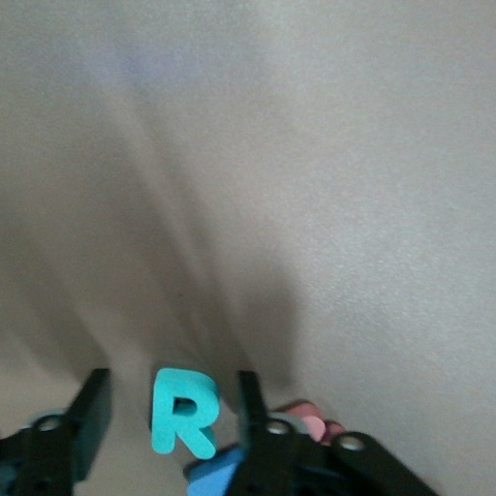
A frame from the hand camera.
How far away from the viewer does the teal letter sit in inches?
Roughly 6.2 inches from the viewpoint.

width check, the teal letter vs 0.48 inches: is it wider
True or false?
true

